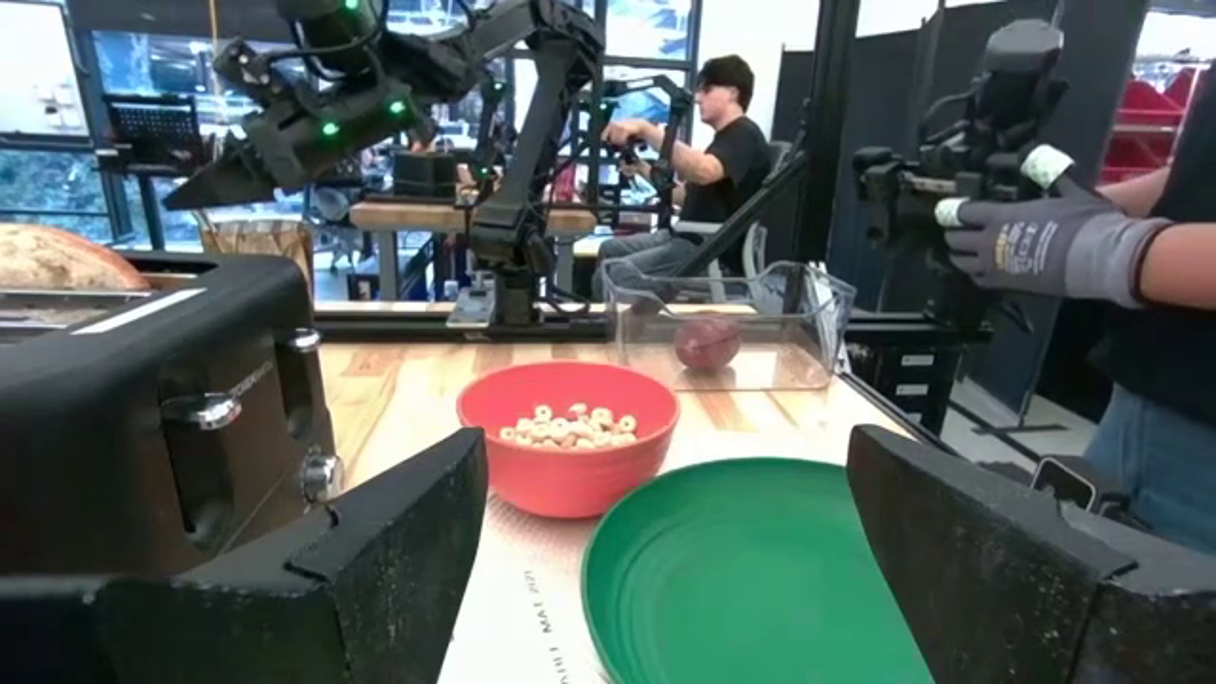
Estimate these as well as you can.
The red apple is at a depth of 64.4 centimeters.
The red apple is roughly 6.8 centimeters across.
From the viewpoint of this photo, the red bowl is 37.1 centimeters away.
